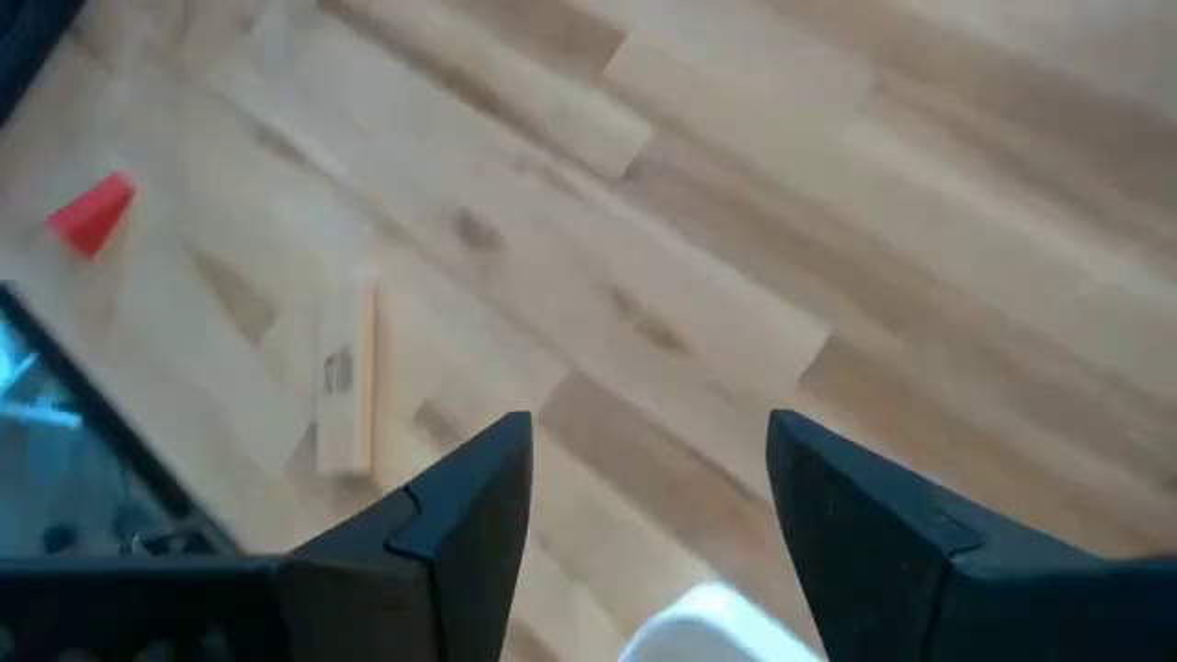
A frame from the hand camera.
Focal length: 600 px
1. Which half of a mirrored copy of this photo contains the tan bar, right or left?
right
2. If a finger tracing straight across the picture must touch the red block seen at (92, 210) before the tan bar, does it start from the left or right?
left
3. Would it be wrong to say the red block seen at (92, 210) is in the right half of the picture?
yes
